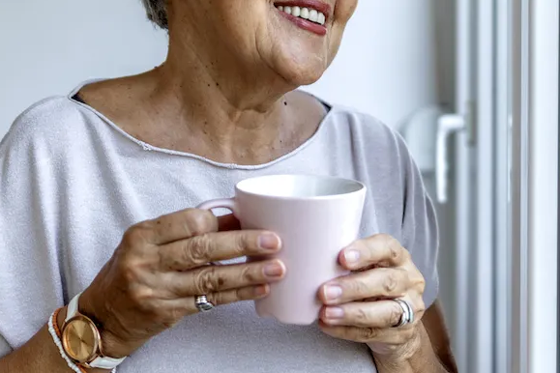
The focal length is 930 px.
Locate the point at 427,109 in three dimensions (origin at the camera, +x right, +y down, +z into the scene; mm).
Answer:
(282, -147, 1760)

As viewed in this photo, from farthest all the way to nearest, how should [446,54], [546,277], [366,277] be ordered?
[446,54] > [546,277] > [366,277]

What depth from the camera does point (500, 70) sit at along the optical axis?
1.48 m

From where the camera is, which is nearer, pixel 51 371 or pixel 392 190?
pixel 51 371

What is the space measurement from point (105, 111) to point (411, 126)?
809 millimetres

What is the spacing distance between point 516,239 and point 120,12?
101 cm

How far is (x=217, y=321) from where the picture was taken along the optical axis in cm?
103

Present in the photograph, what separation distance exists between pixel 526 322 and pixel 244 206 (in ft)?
1.25

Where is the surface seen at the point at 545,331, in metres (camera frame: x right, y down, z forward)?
(0.29, 0.16, 1.02)

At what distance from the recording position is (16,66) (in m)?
1.81

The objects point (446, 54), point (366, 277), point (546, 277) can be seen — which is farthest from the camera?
point (446, 54)

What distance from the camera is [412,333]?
955 mm

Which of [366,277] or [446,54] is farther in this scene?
[446,54]

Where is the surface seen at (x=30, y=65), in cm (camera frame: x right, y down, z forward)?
(-49, -24, 181)

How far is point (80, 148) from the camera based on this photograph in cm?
105

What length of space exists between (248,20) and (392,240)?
1.00ft

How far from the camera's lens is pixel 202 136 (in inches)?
43.1

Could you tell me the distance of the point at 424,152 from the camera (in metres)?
1.78

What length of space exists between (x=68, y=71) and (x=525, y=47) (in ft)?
3.47

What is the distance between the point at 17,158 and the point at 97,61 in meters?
0.79

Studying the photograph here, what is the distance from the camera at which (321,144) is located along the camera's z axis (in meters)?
1.16

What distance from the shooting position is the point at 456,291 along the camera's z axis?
1.77m
